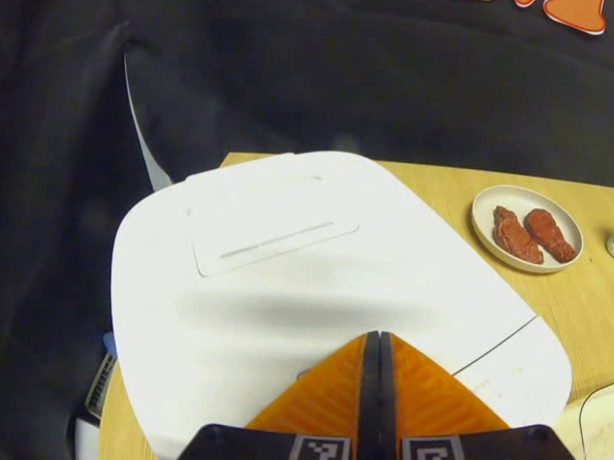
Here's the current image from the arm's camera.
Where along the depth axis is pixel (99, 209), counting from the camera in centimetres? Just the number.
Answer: 71.5
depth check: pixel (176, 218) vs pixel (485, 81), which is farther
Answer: pixel (485, 81)
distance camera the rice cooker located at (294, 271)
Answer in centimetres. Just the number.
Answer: 20.4
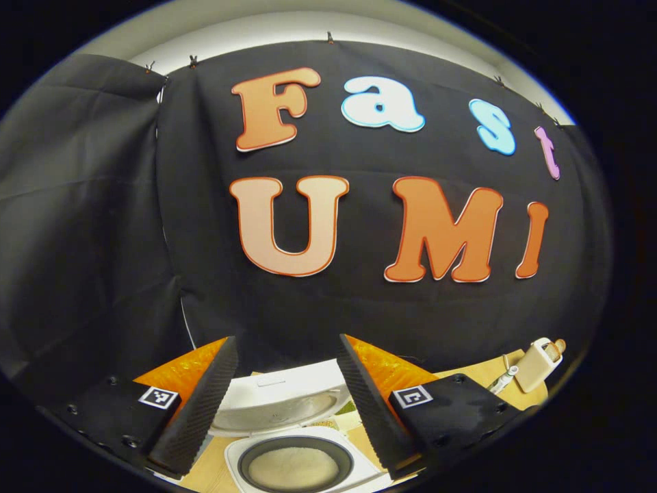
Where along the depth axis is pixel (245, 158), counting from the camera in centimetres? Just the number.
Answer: 55.0
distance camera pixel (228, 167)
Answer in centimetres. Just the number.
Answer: 56.2
